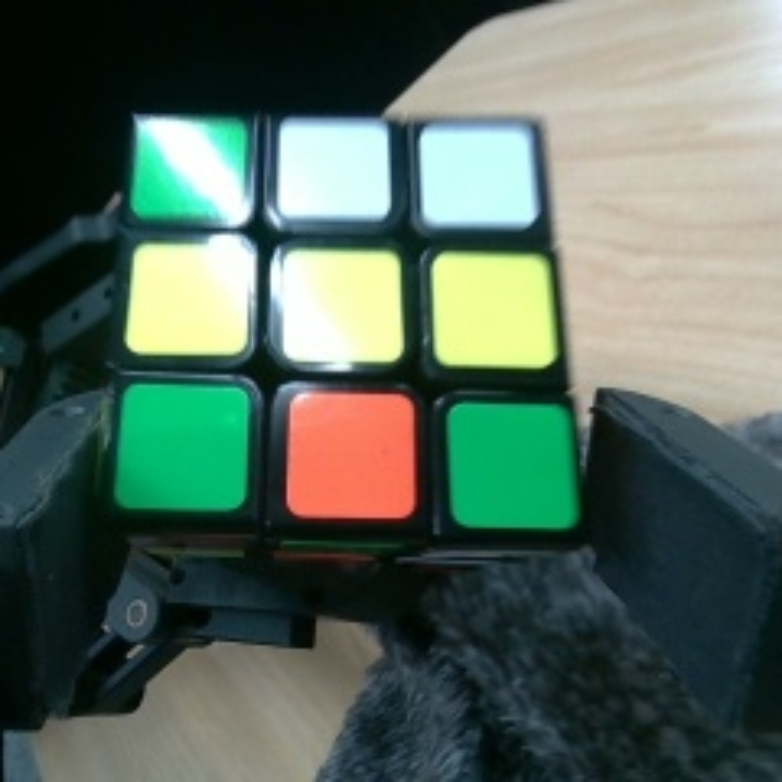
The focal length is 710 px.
<question>Is there a cube in this image?</question>
<answer>Yes.</answer>
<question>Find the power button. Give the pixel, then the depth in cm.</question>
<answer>I can't spot any power button.</answer>
